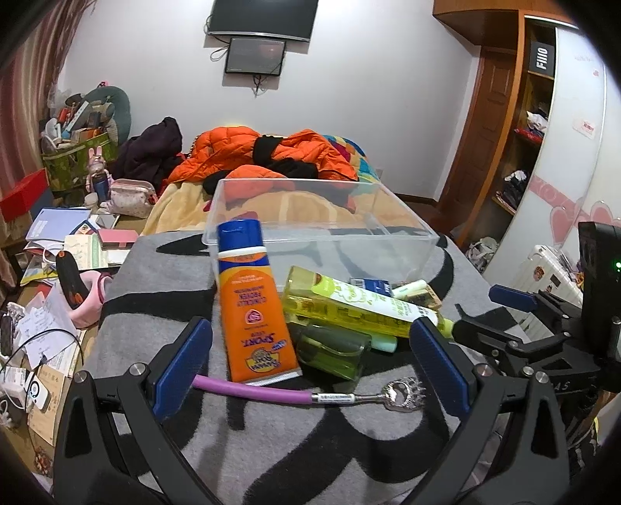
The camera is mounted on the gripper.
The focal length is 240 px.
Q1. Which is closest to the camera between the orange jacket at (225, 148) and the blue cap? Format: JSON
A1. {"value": "blue cap"}

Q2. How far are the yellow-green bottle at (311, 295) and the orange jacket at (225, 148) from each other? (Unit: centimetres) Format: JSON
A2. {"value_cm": 71.0}

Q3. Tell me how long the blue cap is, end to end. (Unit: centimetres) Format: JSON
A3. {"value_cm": 3.4}

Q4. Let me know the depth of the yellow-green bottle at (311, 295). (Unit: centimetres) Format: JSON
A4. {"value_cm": 19.6}

